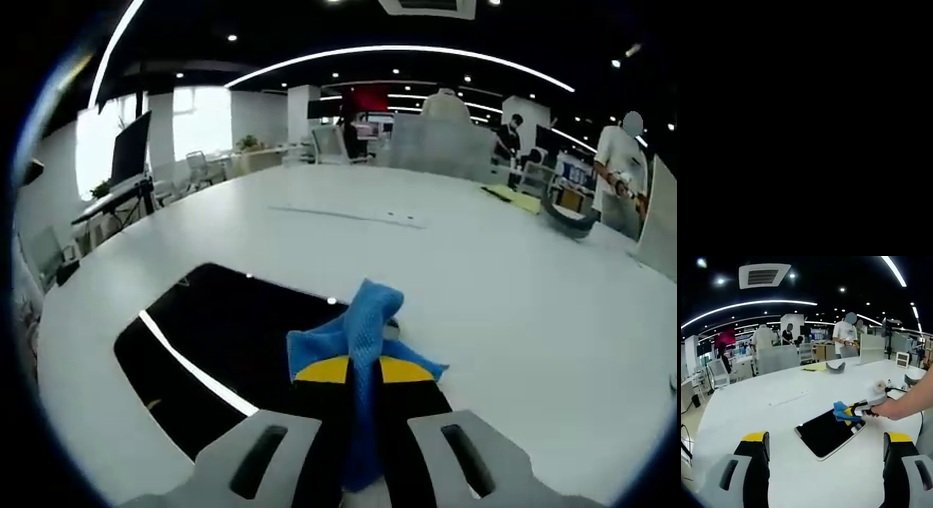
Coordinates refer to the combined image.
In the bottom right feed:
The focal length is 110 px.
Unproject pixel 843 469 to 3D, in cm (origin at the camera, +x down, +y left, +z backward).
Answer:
(23.3, -8.6, -21.6)

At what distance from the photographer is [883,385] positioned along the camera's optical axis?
26.8 centimetres

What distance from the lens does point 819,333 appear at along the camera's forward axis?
5.81 m

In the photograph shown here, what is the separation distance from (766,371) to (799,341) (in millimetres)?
3221

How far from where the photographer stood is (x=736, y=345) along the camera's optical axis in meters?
5.71

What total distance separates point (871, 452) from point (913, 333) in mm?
6857

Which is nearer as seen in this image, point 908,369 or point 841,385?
point 841,385

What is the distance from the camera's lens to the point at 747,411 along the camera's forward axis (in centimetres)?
50.2

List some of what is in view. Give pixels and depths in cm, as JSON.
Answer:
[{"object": "white counter", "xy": [780, 398], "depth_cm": 61.5}]

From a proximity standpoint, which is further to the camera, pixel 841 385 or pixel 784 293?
pixel 784 293

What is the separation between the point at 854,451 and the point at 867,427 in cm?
12.5

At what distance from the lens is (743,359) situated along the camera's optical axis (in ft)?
8.71

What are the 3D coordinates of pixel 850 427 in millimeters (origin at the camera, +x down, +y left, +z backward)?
(165, -152, -355)

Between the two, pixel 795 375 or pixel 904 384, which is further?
pixel 795 375

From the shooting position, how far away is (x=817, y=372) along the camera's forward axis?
100.0 cm

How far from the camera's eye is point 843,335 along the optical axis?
5.428 feet

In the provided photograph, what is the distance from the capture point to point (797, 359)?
1.30m

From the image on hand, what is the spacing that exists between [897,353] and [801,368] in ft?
4.10
